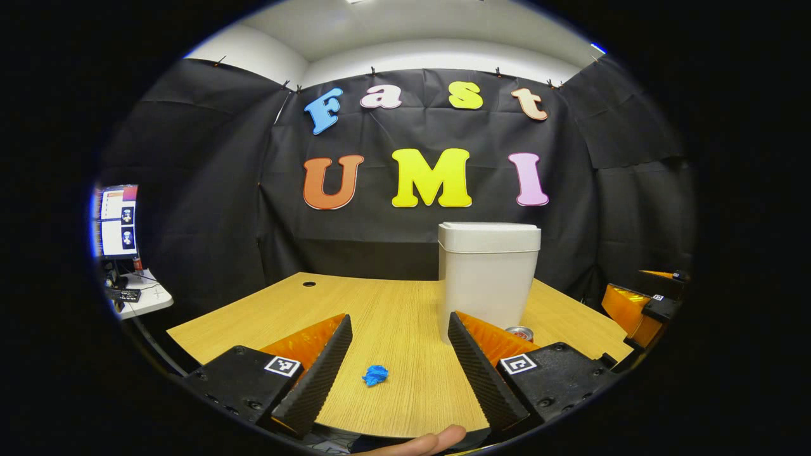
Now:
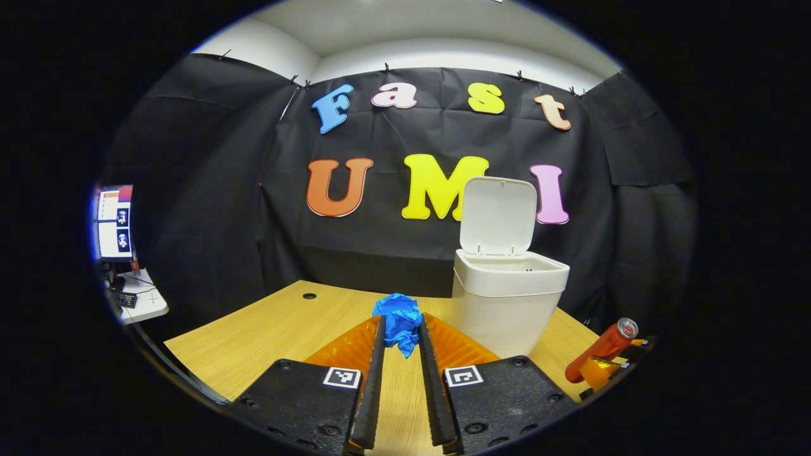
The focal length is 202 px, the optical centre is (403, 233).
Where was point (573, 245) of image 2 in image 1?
[556, 226]
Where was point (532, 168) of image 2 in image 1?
[510, 157]
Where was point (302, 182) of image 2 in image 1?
[298, 179]
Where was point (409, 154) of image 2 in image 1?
[396, 149]
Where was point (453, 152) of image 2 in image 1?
[436, 145]
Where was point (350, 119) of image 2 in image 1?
[341, 120]
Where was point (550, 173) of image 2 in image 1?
[527, 160]
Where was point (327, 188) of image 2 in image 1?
[322, 184]
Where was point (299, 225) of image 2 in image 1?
[297, 219]
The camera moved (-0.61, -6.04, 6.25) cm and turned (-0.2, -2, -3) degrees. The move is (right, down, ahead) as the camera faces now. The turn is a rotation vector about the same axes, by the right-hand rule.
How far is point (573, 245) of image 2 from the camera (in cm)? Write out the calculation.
Match in image 1: (556, 226)
Lens distortion: too large to triangulate
Depth ≈ 63.2 cm
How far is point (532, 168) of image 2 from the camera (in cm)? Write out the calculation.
Match in image 1: (510, 157)
Lens distortion: too large to triangulate
Depth ≈ 71.8 cm
